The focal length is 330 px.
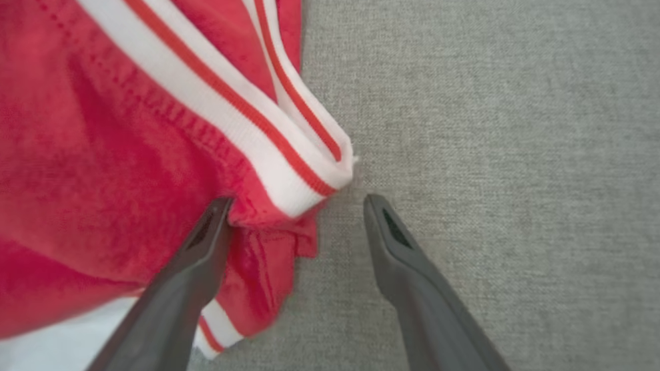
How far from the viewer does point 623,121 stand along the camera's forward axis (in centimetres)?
11.3

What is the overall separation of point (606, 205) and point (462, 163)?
4.5cm

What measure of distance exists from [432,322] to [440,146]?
0.221 ft

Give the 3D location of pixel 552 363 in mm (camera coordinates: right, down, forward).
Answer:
(64, 51, 93)

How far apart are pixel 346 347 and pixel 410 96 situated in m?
0.09

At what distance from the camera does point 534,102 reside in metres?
0.12

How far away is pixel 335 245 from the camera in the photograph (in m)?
0.11

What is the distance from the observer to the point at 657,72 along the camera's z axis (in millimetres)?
118

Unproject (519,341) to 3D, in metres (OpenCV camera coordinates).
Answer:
(0.056, 0.046, 0.096)

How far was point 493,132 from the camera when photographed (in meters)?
0.12

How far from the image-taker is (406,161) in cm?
11.7

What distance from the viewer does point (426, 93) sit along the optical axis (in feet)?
0.41

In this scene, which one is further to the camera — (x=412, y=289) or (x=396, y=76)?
(x=396, y=76)

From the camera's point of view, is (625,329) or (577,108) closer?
(625,329)

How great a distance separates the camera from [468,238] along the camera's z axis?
10.7 cm

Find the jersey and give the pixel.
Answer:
[50, 131]

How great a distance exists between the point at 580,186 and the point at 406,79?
69 millimetres

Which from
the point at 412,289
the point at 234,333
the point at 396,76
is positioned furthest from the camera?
the point at 396,76
